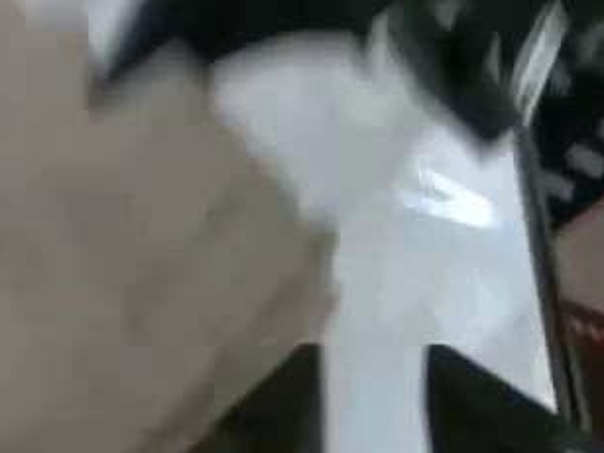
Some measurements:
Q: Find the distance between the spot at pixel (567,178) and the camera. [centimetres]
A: That's 68.3 cm.
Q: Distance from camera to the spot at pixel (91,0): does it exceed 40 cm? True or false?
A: false
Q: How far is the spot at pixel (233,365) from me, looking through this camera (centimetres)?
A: Depth: 25.7 cm.
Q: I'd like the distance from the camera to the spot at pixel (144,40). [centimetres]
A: Its depth is about 19.7 cm.
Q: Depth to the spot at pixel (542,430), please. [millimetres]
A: That's 71 mm.
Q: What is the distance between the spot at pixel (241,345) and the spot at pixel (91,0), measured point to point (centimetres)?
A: My estimate is 20.1 cm.
